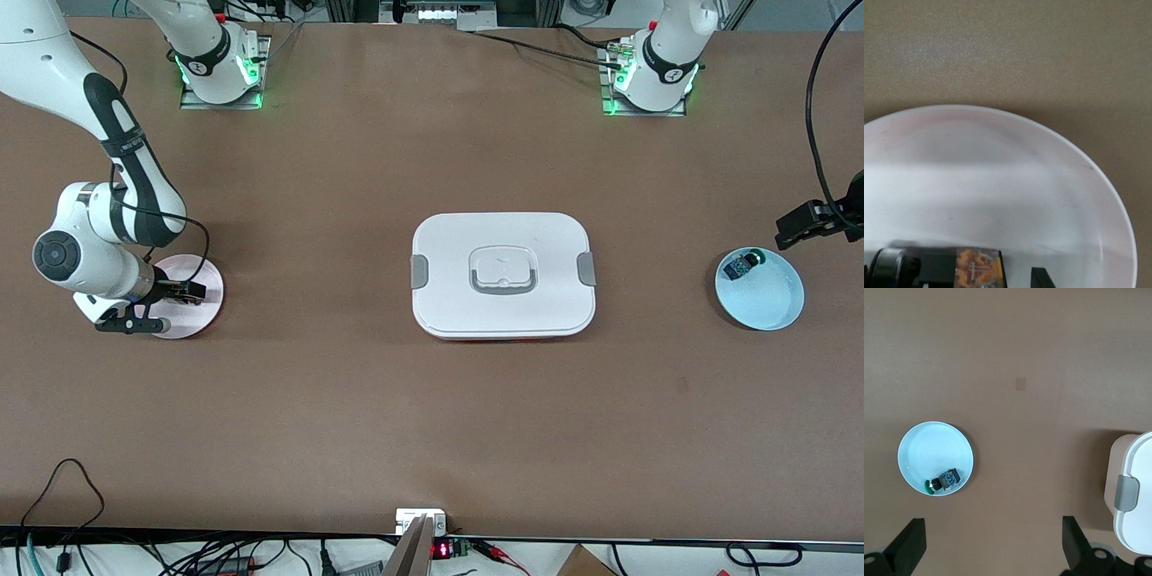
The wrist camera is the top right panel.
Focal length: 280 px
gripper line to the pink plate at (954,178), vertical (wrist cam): Up by 5.9 centimeters
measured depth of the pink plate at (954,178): 14.5 centimeters
